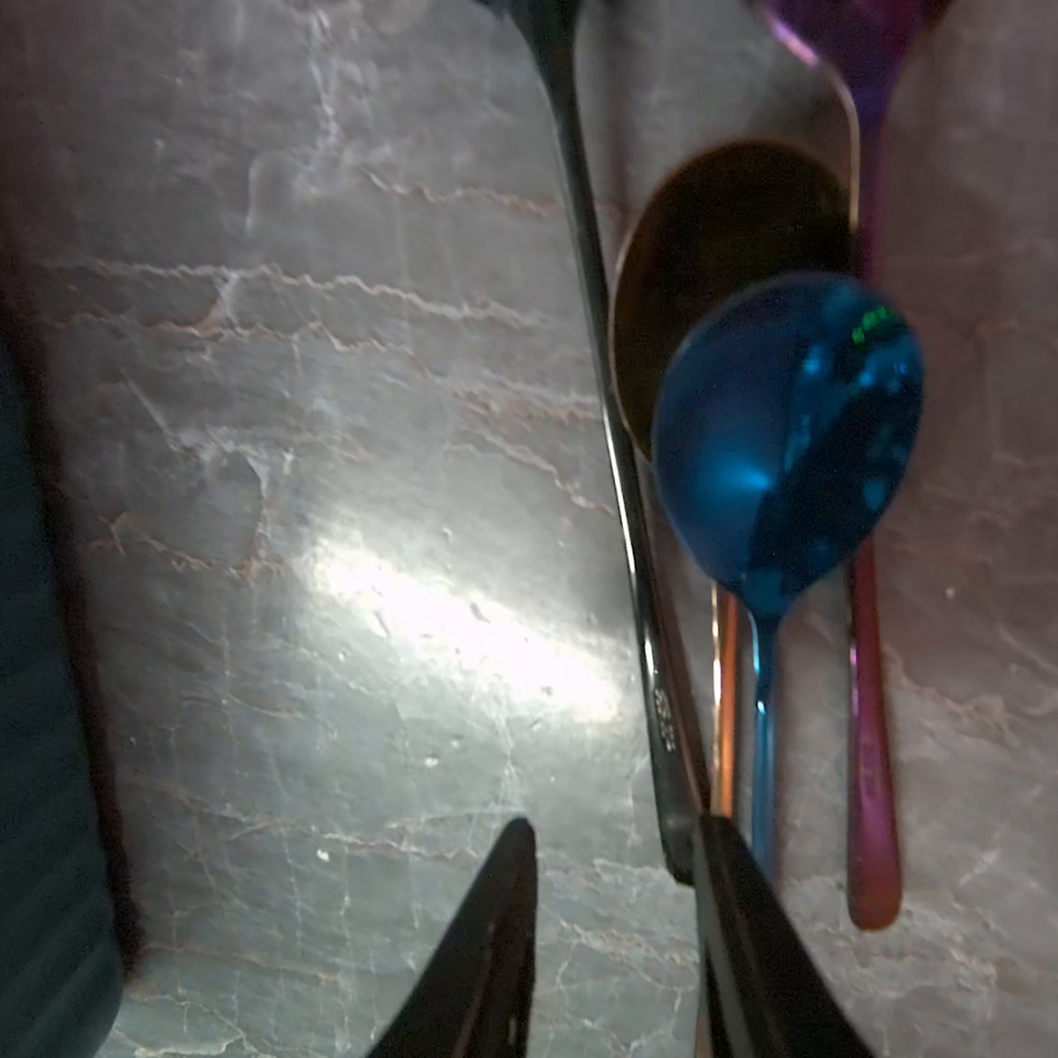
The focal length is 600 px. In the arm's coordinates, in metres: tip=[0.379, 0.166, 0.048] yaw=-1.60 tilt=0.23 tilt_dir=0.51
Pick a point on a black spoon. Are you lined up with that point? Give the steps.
Black spoon: pixel (629, 549)
Where the gripper would land: (636, 720)
Error right in the picture ≈ -0.001 m
Error up in the picture ≈ 0.037 m
Picture right, in the arm's axes = (cos(yaw), sin(yaw)) = (cos(-1.60), sin(-1.60)) = (-0.029, -1.000)
Picture up, in the arm's axes = (-sin(yaw), cos(yaw)) = (1.000, -0.029)
Move = error right × picture right + error up × picture up = -0.001 × (-0.029, -1.000) + 0.037 × (1.000, -0.029) = (0.037, 0.000) m
Goal = tip + move = (0.379, 0.166) + (0.037, 0.000) = (0.416, 0.166) m
Length of the move = √(0.037² + 0.000²) = 0.037 m
Lined up (within 0.02 m)? 0.037 ≥ 0.02, so no
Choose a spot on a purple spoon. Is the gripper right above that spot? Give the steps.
Purple spoon: pixel (872, 733)
Where the gripper would land: (636, 720)
Error right in the picture ≈ 0.049 m
Error up in the picture ≈ 0.002 m
Picture right, in the arm's axes = (cos(yaw), sin(yaw)) = (cos(-1.60), sin(-1.60)) = (-0.029, -1.000)
Picture up, in the arm's axes = (-sin(yaw), cos(yaw)) = (1.000, -0.029)
Move = error right × picture right + error up × picture up = 0.049 × (-0.029, -1.000) + 0.002 × (1.000, -0.029) = (0.001, -0.049) m
Goal = tip + move = (0.379, 0.166) + (0.001, -0.049) = (0.380, 0.117) m
Length of the move = √(0.001² + (-0.049)²) = 0.049 m
Lined up (within 0.02 m)? 0.049 ≥ 0.02, so no
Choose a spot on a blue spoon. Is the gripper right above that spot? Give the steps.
Blue spoon: pixel (786, 430)
Where the gripper would land: (636, 720)
Error right in the picture ≈ 0.021 m
Error up in the picture ≈ 0.064 m
Picture right, in the arm's axes = (cos(yaw), sin(yaw)) = (cos(-1.60), sin(-1.60)) = (-0.029, -1.000)
Picture up, in the arm's axes = (-sin(yaw), cos(yaw)) = (1.000, -0.029)
Move = error right × picture right + error up × picture up = 0.021 × (-0.029, -1.000) + 0.064 × (1.000, -0.029) = (0.063, -0.023) m
Goal = tip + move = (0.379, 0.166) + (0.063, -0.023) = (0.442, 0.143) m
Length of the move = √(0.063² + (-0.023)²) = 0.067 m
Lined up (within 0.02 m)? 0.067 ≥ 0.02, so no
